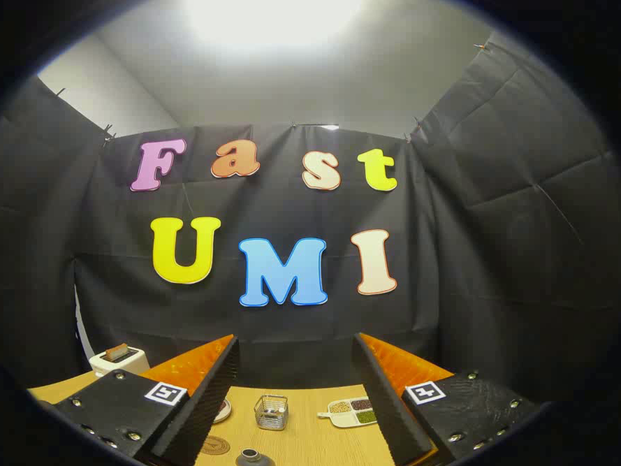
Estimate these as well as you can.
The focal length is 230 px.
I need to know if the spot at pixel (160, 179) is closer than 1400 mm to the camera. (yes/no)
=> yes
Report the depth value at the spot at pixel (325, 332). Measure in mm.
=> The camera is 783 mm from the spot at pixel (325, 332).
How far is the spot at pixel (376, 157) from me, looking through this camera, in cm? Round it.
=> About 106 cm from the camera.
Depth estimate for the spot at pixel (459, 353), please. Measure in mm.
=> Looks like 602 mm.
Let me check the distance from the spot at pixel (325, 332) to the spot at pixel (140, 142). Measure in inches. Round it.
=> They're about 56 in apart.
